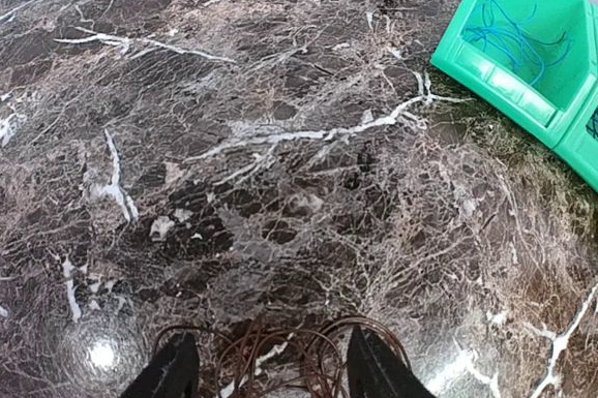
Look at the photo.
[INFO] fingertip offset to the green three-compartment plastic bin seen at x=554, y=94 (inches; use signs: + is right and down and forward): [9, -2, 7]
